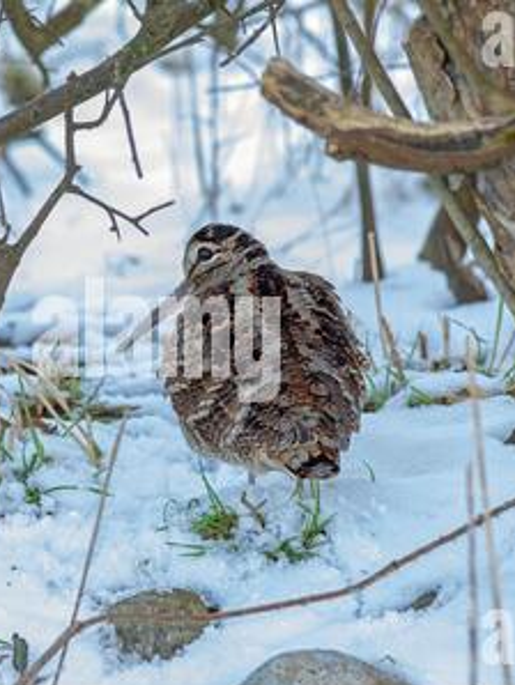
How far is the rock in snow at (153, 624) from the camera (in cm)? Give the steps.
Edge pixels: (107, 610), (212, 610)
Real span: about 24.4 cm
Span in pixels = 212 - 107 = 105 px
Focal length: about 1880 px
Distance from the camera = focal length * real span / span in pixels = 1880 * 24.4 / 105 = 436.9 cm
